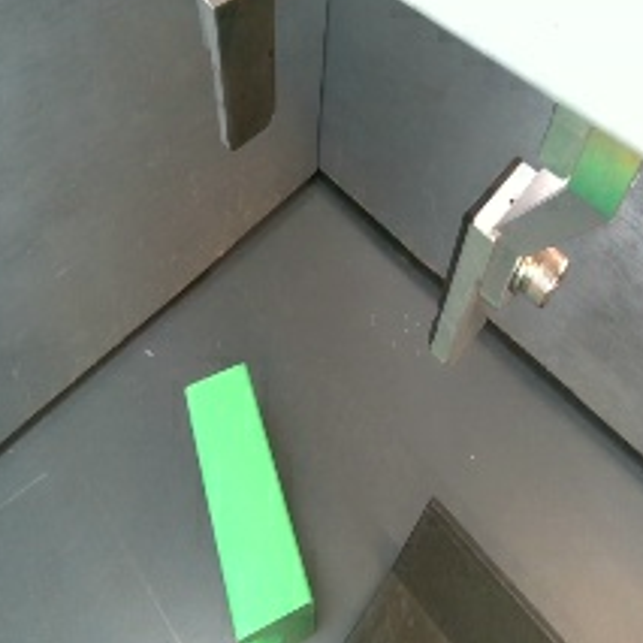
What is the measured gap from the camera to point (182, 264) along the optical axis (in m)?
0.347

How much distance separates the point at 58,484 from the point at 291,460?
0.473ft

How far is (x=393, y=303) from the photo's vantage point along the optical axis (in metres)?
0.356

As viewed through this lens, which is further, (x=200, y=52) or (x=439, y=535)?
(x=200, y=52)

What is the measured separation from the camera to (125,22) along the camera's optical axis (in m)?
0.315

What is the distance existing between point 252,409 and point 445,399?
0.459 ft

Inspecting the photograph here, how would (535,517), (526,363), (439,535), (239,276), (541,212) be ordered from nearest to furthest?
(541,212) → (439,535) → (535,517) → (526,363) → (239,276)

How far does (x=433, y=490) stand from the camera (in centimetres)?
29.3

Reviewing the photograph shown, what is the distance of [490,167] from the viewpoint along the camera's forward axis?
339 mm

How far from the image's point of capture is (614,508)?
0.951ft

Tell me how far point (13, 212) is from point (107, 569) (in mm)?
173

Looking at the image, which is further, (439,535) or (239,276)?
(239,276)

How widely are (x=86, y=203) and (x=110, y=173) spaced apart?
2.2 centimetres

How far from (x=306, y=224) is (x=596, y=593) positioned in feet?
0.883

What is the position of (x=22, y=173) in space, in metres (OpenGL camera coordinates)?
(-0.188, 0.070, -0.288)

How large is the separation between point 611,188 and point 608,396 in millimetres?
256

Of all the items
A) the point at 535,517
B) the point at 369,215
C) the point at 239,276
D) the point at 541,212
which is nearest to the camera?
the point at 541,212

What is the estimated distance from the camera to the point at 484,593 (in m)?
0.238

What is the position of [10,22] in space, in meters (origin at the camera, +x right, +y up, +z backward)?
(-0.191, 0.138, -0.280)

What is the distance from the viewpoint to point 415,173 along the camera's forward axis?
0.365m

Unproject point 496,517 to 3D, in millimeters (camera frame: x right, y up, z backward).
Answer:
(105, -88, -286)

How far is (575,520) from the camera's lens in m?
0.286

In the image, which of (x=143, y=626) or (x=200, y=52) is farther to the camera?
(x=200, y=52)
